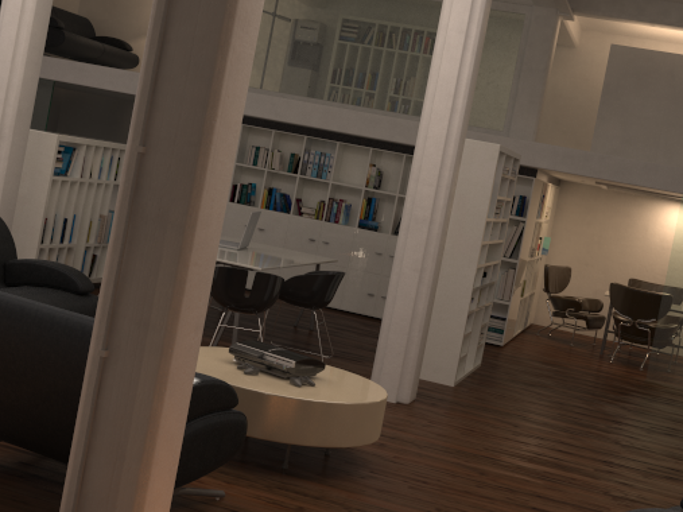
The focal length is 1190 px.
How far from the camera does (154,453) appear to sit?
18.0 feet

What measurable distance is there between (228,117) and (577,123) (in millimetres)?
16544

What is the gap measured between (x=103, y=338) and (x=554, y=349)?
535 inches

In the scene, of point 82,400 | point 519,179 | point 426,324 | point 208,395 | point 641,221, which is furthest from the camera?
point 641,221

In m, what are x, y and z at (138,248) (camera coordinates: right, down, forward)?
(-0.93, -0.03, 5.45)

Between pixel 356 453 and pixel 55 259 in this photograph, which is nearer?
pixel 356 453

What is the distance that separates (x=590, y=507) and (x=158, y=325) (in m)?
4.75

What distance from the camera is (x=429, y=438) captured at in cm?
1033

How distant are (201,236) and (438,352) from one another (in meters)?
8.02

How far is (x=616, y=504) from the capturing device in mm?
9272

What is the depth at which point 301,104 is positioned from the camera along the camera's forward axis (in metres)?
17.5

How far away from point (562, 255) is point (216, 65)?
16.7m

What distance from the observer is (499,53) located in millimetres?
17838

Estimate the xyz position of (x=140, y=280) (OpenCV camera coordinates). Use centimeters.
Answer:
(-92, 11, 545)

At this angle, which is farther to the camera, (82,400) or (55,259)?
(55,259)

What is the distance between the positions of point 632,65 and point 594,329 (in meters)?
4.44

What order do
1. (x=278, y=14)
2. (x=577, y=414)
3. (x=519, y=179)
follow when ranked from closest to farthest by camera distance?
(x=577, y=414)
(x=519, y=179)
(x=278, y=14)

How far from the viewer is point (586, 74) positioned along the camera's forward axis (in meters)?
21.2

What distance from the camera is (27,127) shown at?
13.0m

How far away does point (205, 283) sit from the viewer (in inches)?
223

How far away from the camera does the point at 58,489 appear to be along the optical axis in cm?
701

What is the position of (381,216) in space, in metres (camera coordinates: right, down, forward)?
(0.61, -0.60, 18.06)
